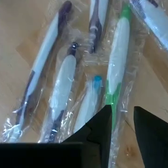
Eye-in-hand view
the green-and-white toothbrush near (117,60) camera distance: 12 cm
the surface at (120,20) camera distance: 11 cm
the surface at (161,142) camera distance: 6 cm
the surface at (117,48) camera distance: 12 cm
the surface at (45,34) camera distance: 13 cm
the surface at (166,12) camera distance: 11 cm
